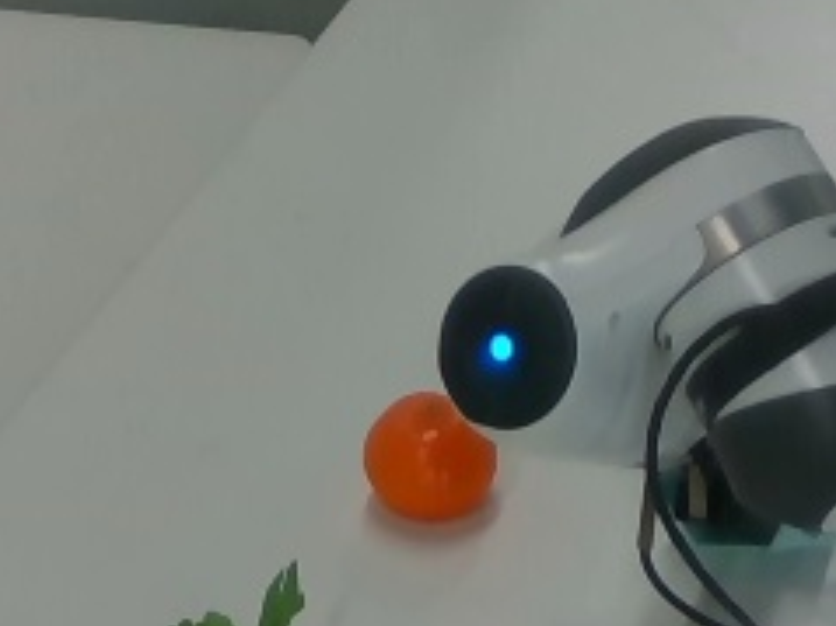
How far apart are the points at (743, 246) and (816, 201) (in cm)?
3.7
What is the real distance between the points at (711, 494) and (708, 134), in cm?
27.3
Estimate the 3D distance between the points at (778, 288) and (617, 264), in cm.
6.4
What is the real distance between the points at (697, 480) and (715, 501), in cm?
1.6
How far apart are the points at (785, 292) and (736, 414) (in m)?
0.05
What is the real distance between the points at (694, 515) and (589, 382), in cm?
25.9
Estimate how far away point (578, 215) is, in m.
0.91
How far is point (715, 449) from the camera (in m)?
1.04
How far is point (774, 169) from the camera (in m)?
0.86
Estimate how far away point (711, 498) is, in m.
1.10
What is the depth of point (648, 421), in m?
0.92
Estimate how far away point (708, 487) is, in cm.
109.6
